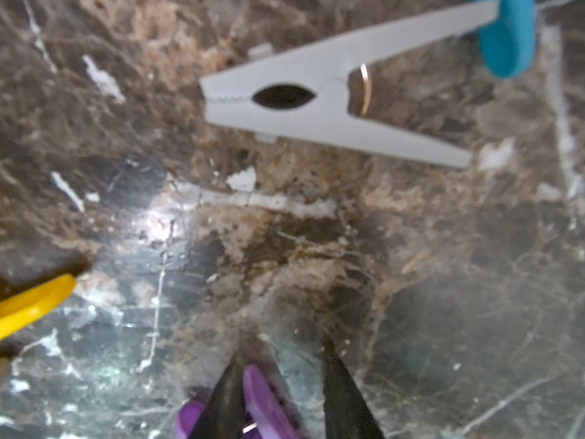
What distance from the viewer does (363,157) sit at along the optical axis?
0.074m

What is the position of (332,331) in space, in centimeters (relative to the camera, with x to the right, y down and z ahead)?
(1.2, 3.1, 9.4)

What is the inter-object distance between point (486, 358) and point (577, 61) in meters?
0.081

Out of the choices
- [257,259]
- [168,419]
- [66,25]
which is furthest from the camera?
[168,419]

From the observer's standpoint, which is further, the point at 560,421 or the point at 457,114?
the point at 560,421

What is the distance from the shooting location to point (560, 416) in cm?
11.4

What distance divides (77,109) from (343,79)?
0.058 m

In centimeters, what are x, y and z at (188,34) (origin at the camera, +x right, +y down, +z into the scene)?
(-2.2, -3.6, 6.2)

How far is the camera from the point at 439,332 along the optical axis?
0.097 meters

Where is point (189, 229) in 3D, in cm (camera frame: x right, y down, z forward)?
(-2.7, 0.2, 7.9)

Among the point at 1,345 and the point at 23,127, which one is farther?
the point at 1,345

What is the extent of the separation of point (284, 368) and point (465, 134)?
8.0cm

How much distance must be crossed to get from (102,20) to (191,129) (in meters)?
0.026

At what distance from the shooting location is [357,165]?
0.075 meters

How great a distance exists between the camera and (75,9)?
0.059 meters

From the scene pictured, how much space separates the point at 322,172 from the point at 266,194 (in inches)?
0.58

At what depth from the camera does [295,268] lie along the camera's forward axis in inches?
3.34

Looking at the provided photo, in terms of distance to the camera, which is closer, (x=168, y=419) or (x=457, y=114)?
(x=457, y=114)

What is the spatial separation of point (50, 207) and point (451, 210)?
3.98 inches

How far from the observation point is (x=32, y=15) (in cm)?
5.8

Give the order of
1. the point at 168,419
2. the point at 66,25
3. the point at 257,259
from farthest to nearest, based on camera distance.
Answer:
1. the point at 168,419
2. the point at 257,259
3. the point at 66,25

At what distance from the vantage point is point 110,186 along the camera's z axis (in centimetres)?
7.3

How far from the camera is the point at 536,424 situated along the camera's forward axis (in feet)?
0.378
